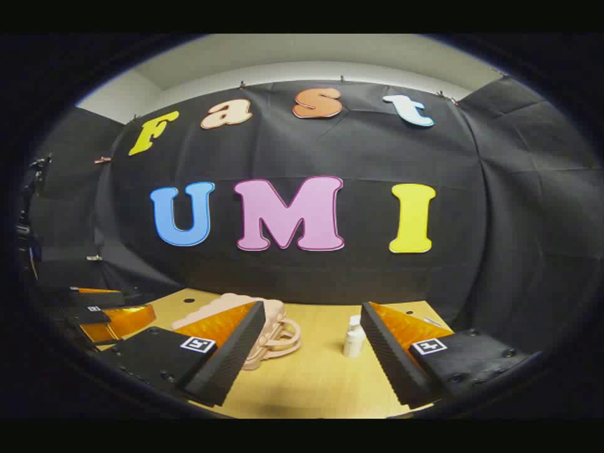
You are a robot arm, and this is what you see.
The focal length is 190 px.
Q: how far is it the bottle at x=354, y=337 to the suitcase at x=270, y=333
[A] 66.9 centimeters
[B] 34.8 centimeters
[C] 18.1 centimeters
[D] 128.5 centimeters
A: [C] 18.1 centimeters
Q: how far is it the surface at x=400, y=162 to the surface at x=427, y=344
[A] 60.2 centimeters
[B] 27.4 centimeters
A: [A] 60.2 centimeters
Q: how far is it the surface at x=346, y=177 to the surface at x=180, y=138
[A] 73.7 centimeters
[B] 207.6 centimeters
[C] 123.7 centimeters
[D] 348.6 centimeters
A: [A] 73.7 centimeters
Q: how far is it the surface at x=184, y=172 to the surface at x=228, y=342
[A] 79.1 centimeters
[B] 125.2 centimeters
A: [A] 79.1 centimeters
Q: If you measured from the camera, would the surface at x=180, y=138 or the suitcase at x=270, y=333 be closer?
[A] the suitcase at x=270, y=333
[B] the surface at x=180, y=138
A: [A] the suitcase at x=270, y=333
Q: depth from camera for the bottle at x=354, y=337
[A] 18.9 centimeters
[B] 32.2 centimeters
A: [B] 32.2 centimeters
Q: How far does the camera sit from the surface at x=346, y=177?
[A] 55.2 centimeters
[B] 108.4 centimeters
A: [A] 55.2 centimeters
Q: please estimate depth for the surface at x=400, y=162
[A] 51.3 centimeters
[B] 105.4 centimeters
A: [A] 51.3 centimeters
